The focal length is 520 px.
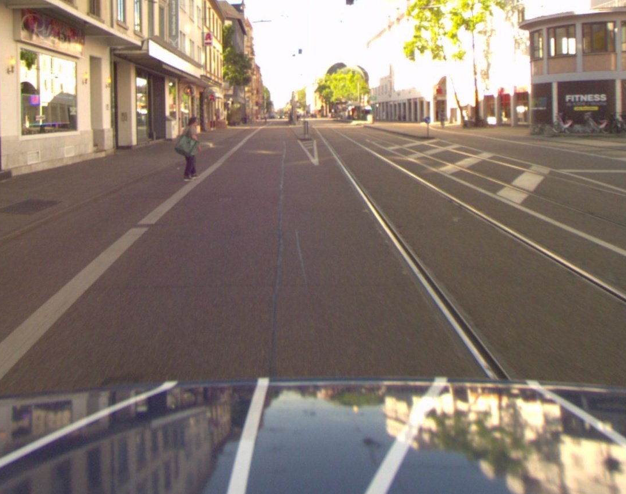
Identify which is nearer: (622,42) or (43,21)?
(43,21)

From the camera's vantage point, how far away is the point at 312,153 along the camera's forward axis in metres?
22.1

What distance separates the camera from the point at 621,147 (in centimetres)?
2347

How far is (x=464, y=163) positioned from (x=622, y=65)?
16.3m

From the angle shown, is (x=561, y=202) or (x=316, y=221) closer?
(x=316, y=221)

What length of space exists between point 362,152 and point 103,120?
10.6 m

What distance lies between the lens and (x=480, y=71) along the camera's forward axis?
50.8 metres

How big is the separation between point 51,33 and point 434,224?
1057cm

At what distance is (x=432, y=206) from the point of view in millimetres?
9869

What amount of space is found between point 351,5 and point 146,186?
10336 mm

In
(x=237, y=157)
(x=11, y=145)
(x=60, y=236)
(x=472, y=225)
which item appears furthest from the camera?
(x=237, y=157)

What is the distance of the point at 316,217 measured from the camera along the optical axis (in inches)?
343

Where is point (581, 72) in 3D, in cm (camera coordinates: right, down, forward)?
(1419, -932, 2801)

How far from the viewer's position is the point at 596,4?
32.2 m

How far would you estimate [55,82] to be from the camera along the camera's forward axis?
15.0 metres

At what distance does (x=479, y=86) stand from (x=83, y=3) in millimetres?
44202

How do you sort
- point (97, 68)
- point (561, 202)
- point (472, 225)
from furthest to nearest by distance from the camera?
point (97, 68) → point (561, 202) → point (472, 225)

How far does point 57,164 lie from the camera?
1336cm

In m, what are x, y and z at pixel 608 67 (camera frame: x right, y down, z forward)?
(15.30, -9.42, 27.54)

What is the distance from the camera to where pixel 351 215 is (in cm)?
907

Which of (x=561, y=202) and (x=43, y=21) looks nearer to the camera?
(x=561, y=202)

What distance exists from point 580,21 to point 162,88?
22501 millimetres

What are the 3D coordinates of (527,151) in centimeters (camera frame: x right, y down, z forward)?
(882, -407, 2262)
